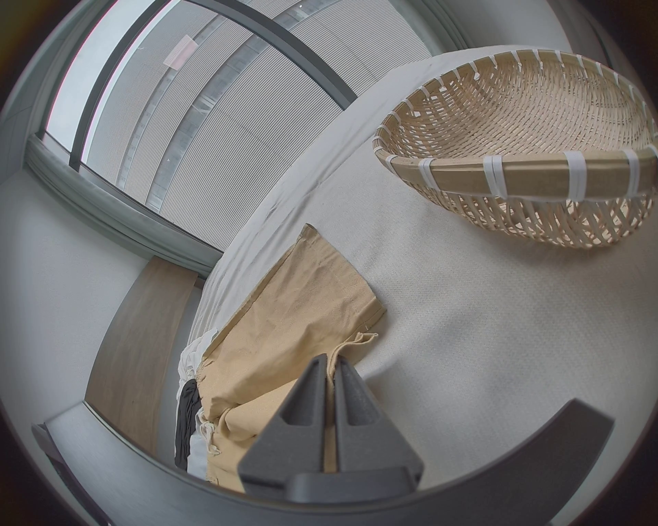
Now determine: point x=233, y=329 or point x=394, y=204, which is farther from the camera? Point x=233, y=329
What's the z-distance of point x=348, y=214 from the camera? Approx. 10.2in
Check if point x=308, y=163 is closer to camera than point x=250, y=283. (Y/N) N
